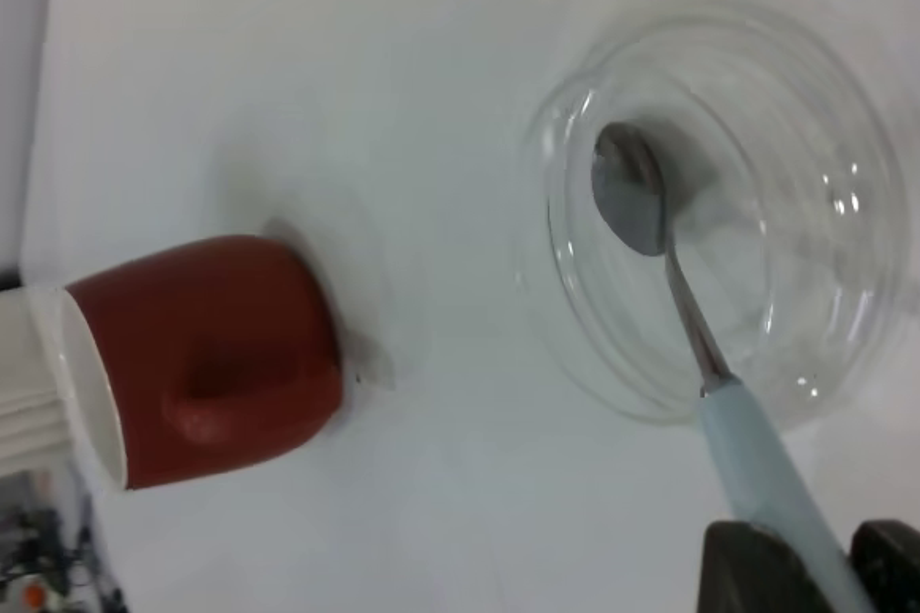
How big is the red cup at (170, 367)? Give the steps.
Physical span ~ 11.3 cm
Endpoints: (74, 395), (332, 322)
Span in the image = sqrt((332 - 74)**2 + (395 - 322)**2) = 268 px
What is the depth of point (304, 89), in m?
0.346
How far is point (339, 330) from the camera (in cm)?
37.5
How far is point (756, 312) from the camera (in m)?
0.202
